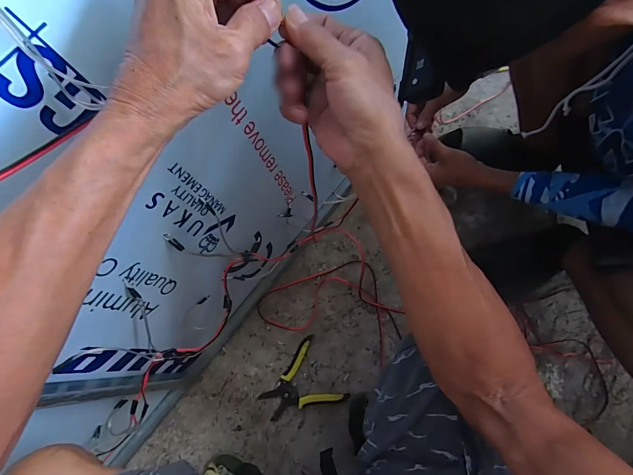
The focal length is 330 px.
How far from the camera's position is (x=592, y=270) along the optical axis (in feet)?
1.573

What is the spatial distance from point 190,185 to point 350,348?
0.459 meters

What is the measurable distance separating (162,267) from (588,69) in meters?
0.594

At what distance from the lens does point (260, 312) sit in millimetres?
672

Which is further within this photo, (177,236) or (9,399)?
(177,236)

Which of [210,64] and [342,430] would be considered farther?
[342,430]

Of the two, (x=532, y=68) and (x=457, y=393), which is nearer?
(x=457, y=393)

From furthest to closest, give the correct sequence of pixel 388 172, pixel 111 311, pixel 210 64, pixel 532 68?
pixel 532 68 → pixel 111 311 → pixel 388 172 → pixel 210 64

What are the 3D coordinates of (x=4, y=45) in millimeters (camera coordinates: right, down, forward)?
(-191, -118, 200)

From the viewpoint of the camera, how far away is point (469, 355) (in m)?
0.276

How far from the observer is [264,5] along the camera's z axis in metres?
0.224

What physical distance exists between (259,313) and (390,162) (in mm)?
513

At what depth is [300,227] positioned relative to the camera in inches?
25.13

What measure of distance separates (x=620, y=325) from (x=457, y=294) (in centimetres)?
30.8

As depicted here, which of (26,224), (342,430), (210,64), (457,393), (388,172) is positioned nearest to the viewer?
(26,224)

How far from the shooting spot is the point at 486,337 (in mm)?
275

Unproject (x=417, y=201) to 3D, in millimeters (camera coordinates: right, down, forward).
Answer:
(77, -27, 247)

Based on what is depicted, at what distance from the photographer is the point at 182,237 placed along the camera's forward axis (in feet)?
1.366

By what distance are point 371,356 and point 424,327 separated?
41.3cm

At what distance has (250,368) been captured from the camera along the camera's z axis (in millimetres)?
653

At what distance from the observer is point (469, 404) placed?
28.9 cm

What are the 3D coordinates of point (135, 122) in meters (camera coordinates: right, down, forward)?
(-0.104, -0.066, 0.188)

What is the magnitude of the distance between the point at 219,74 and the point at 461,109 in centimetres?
71.9
